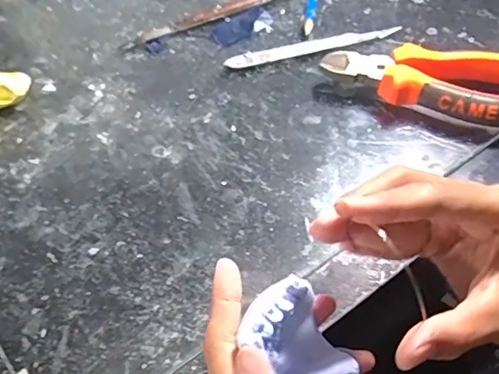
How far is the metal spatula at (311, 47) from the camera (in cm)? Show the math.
Edges: (223, 65), (401, 29)
Real span ≈ 13.9 cm
Span in pixels = √((401 - 223)² + (65 - 29)²) = 182 px
Focal length ≈ 530 px
Distance = focal length × real span / span in pixels = 530 × 13.9 / 182 = 40.5 cm
